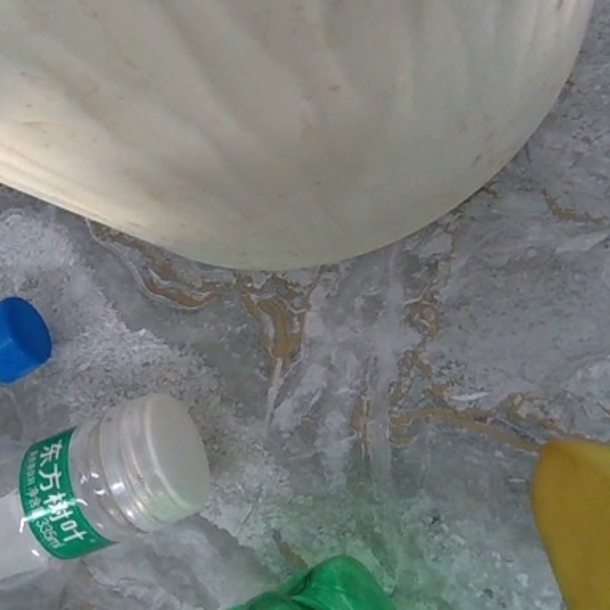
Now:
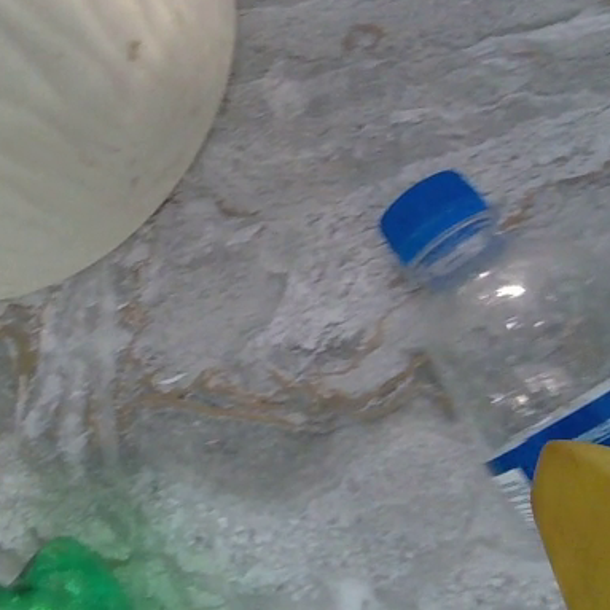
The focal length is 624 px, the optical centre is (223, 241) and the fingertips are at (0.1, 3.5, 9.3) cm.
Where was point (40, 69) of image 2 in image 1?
out of view
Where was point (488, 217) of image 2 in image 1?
out of view
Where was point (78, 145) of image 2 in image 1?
[468, 104]
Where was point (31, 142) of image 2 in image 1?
[441, 89]
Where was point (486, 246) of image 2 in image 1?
out of view
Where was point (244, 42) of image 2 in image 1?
[600, 16]
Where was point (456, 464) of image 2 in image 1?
out of view
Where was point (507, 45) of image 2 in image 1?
out of view
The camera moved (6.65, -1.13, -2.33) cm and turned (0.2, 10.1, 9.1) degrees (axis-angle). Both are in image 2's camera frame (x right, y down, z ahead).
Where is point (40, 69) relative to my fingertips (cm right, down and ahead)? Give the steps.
In image 1: out of view, so can't triangulate
Depth ~ 14.5 cm
Right of the camera = (x - centre x) * depth / focal length = (40 - 223) * 14.5 / 624 = -4.3 cm
Down from the camera = (y - centre y) * depth / focal length = (69 - 241) * 14.5 / 624 = -4.0 cm
Offset = (right, down, depth) - fingertips = (-4.3, -4.0, 14.5) - (0.1, 3.5, 9.3) = (-4.4, -7.5, 5.2) cm
Between the fingers? no
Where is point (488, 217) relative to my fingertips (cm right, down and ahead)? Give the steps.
In image 1: out of view, so can't triangulate
Depth ~ 17.5 cm
Right of the camera = (x - centre x) * depth / focal length = (488 - 223) * 17.5 / 624 = 7.4 cm
Down from the camera = (y - centre y) * depth / focal length = (217 - 241) * 17.5 / 624 = -0.7 cm
Offset = (right, down, depth) - fingertips = (7.4, -0.7, 17.5) - (0.1, 3.5, 9.3) = (7.3, -4.2, 8.2) cm
Between the fingers? no
